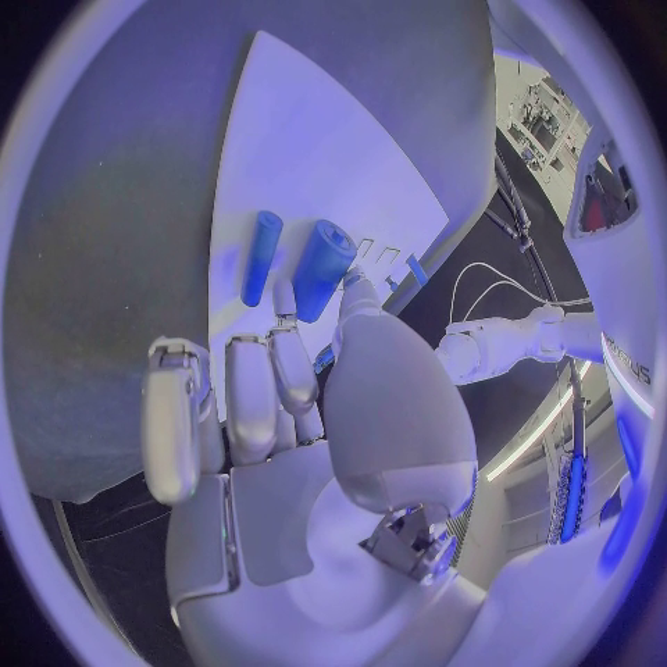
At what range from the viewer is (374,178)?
0.12 metres

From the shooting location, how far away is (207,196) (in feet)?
0.22

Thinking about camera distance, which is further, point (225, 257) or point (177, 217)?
point (225, 257)

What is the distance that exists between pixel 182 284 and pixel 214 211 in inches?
1.62

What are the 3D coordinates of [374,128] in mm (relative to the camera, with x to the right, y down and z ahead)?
(29, -98, 84)

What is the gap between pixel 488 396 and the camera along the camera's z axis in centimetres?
74.9

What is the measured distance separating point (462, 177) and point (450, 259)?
0.53m

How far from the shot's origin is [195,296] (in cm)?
10.2

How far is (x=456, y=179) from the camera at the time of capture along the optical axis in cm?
18.8

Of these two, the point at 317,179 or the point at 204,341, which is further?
the point at 204,341

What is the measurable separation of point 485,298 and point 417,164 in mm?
691

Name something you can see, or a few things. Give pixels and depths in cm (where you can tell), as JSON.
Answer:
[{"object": "fat blue cylinder", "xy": [323, 268]}, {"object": "slimmer blue peg", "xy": [261, 256], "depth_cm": 9.3}]

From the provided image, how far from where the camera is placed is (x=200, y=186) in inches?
2.44

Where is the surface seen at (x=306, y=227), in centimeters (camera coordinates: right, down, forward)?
(-1.3, -5.6, 11.6)

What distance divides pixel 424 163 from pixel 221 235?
0.17 m

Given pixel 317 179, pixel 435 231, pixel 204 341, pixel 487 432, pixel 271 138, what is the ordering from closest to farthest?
pixel 271 138, pixel 317 179, pixel 204 341, pixel 435 231, pixel 487 432

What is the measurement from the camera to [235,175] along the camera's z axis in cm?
6.6

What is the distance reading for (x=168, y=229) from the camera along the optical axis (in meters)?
0.06
